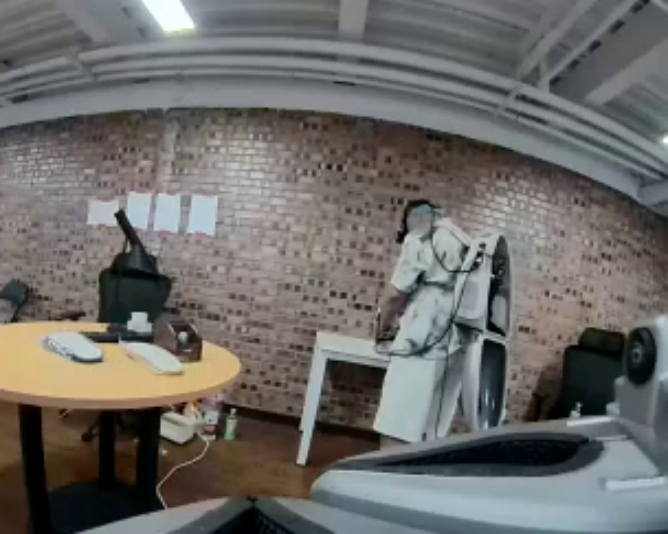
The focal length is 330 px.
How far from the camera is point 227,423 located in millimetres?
1891

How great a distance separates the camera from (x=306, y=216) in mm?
2455

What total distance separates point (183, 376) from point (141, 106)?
2612 mm

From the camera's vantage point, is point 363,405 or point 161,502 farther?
point 363,405

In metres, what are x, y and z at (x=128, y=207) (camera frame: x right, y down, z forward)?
(-1.602, -0.545, 2.346)

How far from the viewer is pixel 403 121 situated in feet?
8.400

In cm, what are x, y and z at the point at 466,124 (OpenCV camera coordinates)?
(104.6, -111.3, 259.4)

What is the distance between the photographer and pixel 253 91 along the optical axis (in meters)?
2.490

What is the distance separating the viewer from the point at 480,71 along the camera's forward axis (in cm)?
208.2

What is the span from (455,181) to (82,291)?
310.7 centimetres

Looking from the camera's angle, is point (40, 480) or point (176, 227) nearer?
point (40, 480)

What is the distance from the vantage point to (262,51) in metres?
2.145

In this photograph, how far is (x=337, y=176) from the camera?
8.199 feet

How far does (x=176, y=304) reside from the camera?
231.5 cm

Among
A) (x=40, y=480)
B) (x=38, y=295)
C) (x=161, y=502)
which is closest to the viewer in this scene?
(x=40, y=480)

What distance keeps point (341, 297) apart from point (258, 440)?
1.175 metres

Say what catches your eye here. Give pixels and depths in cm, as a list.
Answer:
- table (93, 368): 67.9 cm

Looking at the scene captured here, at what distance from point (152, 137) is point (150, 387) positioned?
246.0 cm
